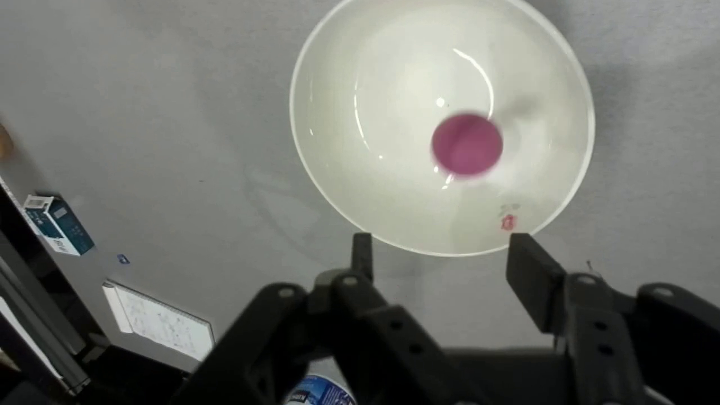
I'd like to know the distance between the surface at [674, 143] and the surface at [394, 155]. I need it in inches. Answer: 7.1 inches.
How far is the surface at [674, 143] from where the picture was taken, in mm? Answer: 261 millimetres.
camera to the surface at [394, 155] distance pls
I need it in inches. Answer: 12.4 inches.
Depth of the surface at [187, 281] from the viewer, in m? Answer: 0.597 metres.
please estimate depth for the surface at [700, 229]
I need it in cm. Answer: 28.6 centimetres.
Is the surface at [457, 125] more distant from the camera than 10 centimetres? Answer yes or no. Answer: Yes.
